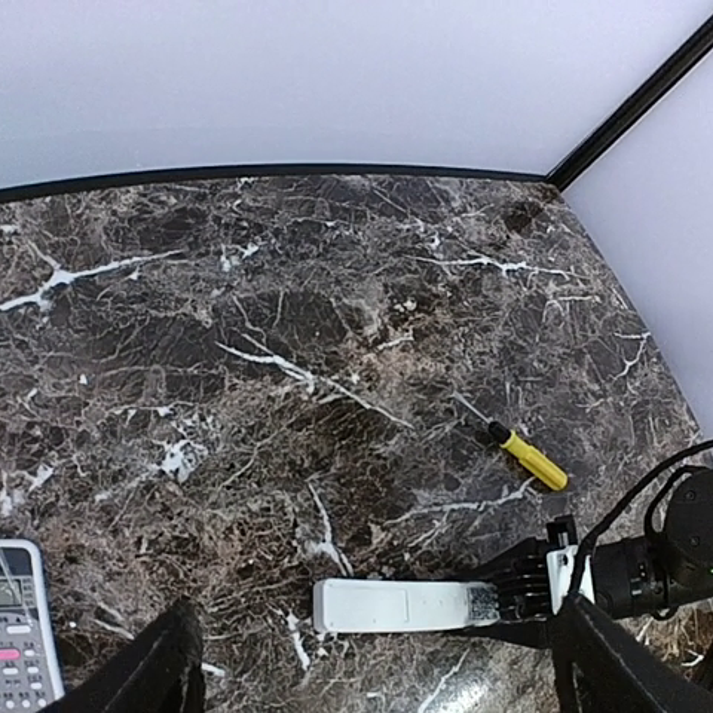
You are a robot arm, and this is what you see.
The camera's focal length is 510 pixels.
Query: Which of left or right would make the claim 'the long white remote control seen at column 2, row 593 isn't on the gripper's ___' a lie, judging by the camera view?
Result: left
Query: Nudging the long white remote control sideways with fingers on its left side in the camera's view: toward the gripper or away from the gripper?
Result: toward the gripper
